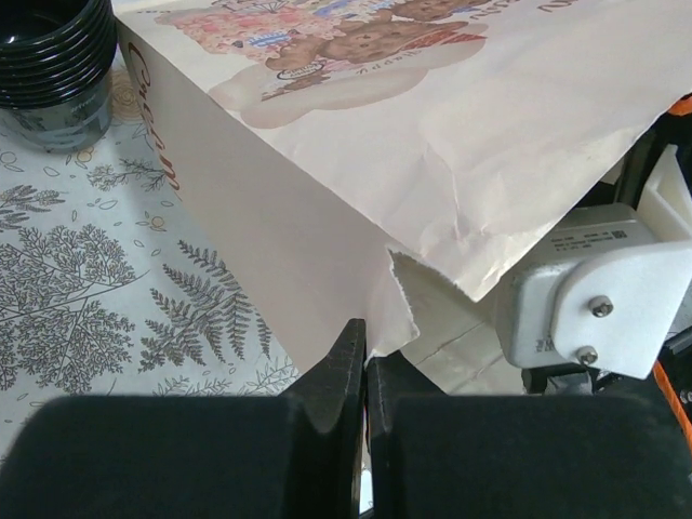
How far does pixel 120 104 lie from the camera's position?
0.33 metres

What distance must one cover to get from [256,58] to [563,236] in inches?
5.59

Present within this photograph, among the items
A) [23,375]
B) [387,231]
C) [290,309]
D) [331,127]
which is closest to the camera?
[387,231]

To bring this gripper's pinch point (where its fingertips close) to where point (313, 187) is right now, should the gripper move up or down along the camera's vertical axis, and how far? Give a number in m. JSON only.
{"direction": "up", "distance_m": 0.041}

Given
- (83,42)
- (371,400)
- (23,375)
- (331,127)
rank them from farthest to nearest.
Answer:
(23,375) > (83,42) > (331,127) > (371,400)

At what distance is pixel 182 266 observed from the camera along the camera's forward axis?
0.33 meters

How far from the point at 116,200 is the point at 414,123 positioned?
253 millimetres

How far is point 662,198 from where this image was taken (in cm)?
12.7

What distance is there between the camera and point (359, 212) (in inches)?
4.74

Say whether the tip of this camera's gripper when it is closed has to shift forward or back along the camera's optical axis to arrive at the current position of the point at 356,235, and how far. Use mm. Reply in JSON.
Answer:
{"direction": "back", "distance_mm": 24}

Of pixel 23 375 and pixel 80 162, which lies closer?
pixel 23 375

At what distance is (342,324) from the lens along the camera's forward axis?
0.15 meters

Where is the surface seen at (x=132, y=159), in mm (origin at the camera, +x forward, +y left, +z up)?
(328, 146, 69)

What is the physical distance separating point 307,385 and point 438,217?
4.9 centimetres

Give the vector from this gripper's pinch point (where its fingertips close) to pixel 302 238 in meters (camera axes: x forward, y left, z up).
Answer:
(0.002, 0.021, 0.027)

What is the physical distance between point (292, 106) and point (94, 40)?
0.437 ft

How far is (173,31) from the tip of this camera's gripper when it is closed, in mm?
171

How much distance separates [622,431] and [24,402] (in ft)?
1.10

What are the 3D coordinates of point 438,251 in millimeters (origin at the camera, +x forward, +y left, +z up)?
(104, -21, 2)

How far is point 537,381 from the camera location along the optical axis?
13.2 centimetres

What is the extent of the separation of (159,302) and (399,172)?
0.796ft

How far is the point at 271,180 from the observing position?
155 millimetres

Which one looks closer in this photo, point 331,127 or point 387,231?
point 387,231

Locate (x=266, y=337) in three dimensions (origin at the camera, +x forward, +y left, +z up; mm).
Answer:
(335, 56, -56)

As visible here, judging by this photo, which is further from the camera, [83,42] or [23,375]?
[23,375]

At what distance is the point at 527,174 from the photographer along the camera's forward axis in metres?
0.11

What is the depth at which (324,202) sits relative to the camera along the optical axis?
5.23 inches
